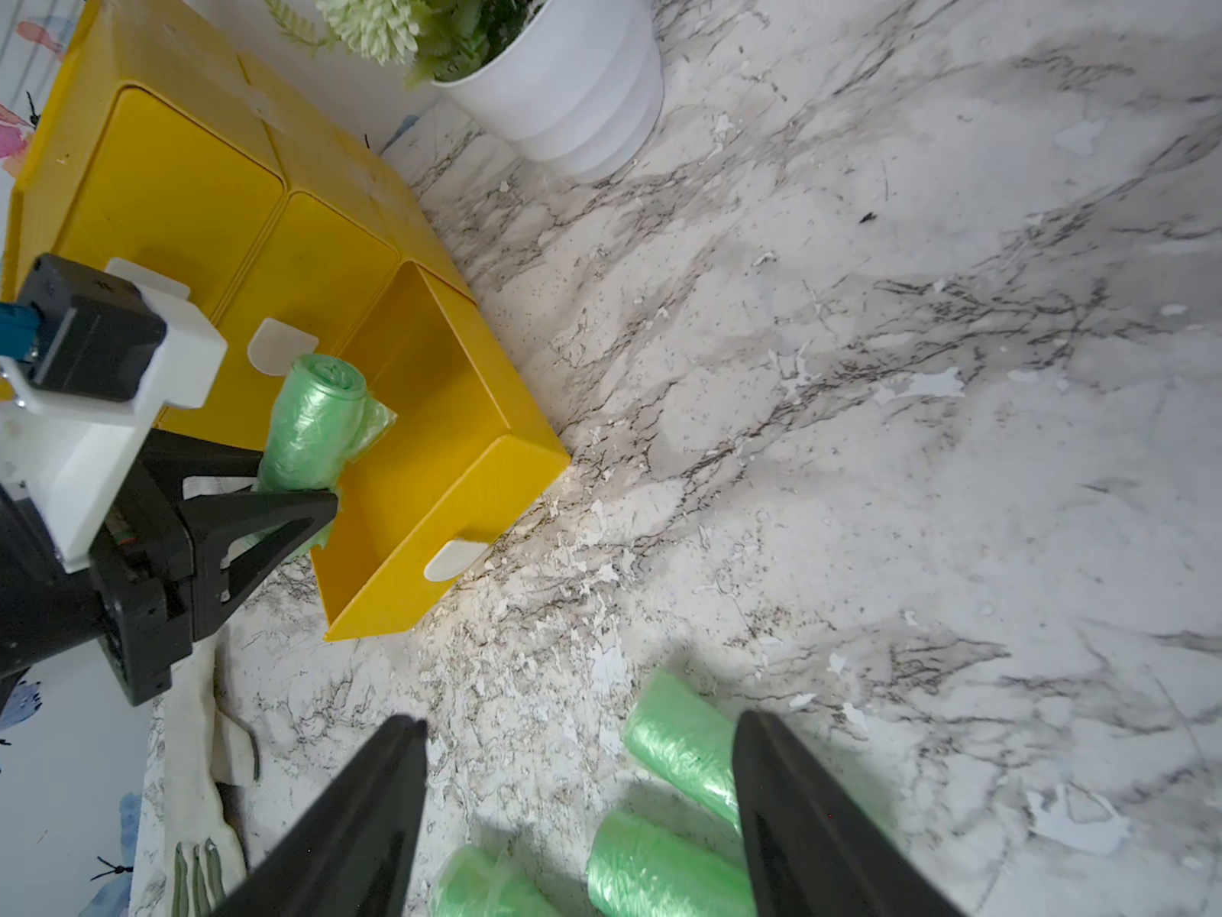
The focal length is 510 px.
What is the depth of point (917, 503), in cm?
22.1
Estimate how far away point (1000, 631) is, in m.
0.198
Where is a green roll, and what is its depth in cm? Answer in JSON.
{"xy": [651, 876], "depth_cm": 22.4}
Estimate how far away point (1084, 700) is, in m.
0.182
